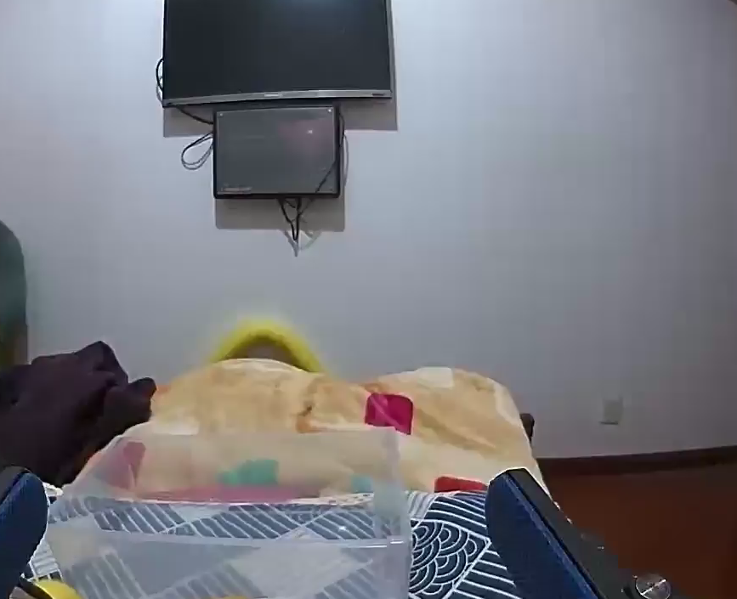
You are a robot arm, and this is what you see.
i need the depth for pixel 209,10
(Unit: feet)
4.9

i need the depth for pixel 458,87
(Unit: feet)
5.3

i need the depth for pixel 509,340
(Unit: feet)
5.7

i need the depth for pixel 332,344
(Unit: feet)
5.7

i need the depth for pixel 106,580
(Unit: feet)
1.0

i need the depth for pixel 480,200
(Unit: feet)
5.5

